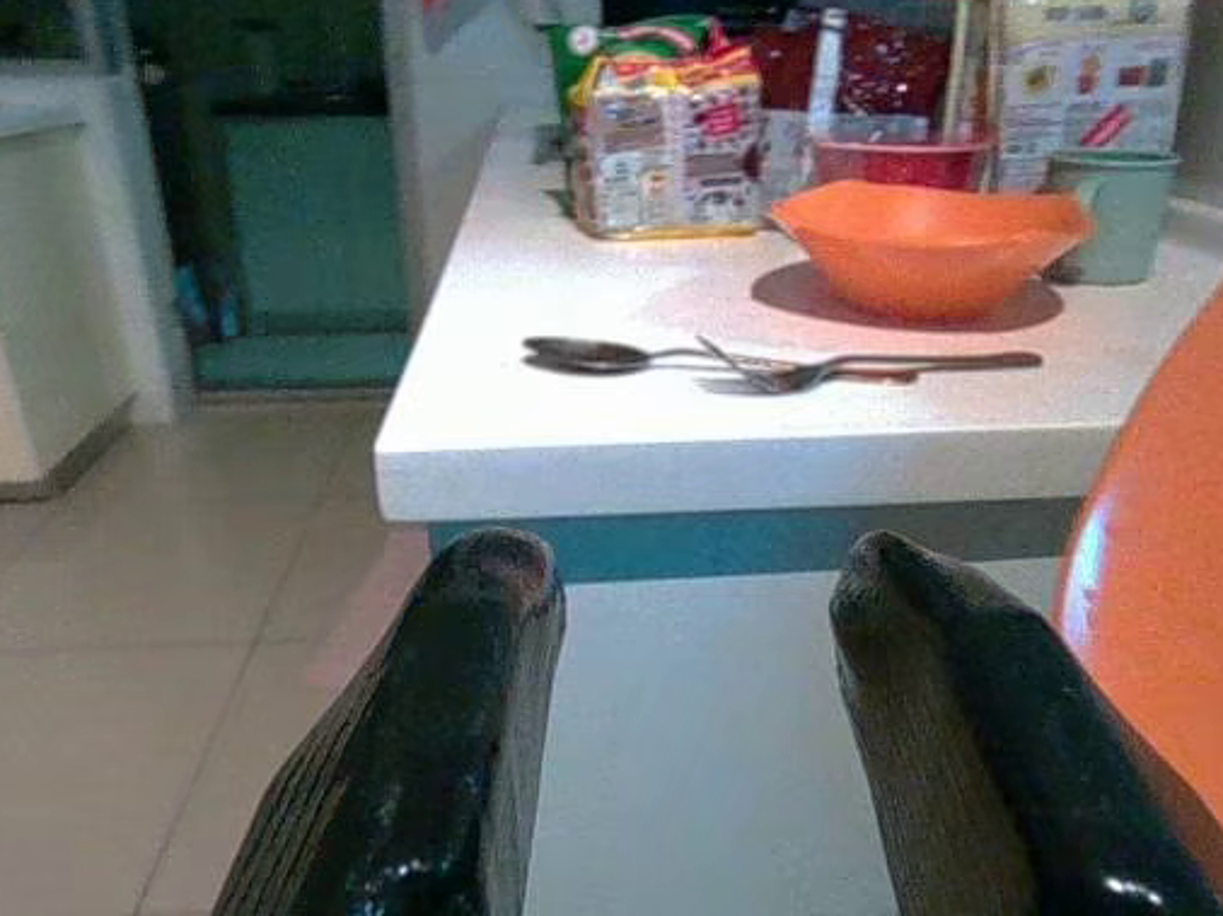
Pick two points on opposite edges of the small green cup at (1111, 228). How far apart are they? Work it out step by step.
Actual span: about 8.5 cm
Opposite edges: (1111, 151), (1111, 283)
Span in the image = 283 - 151 = 132 px
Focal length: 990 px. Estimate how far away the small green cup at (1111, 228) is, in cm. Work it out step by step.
Distance from the camera = focal length * actual span / span in the image = 990 * 8.5 / 132 = 63.8 cm
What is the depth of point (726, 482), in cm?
41.5
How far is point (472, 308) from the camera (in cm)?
59.6
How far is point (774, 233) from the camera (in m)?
0.82
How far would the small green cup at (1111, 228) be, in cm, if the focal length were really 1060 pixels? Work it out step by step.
Distance from the camera = focal length * actual span / span in the image = 1060 * 8.5 / 132 = 68.3 cm
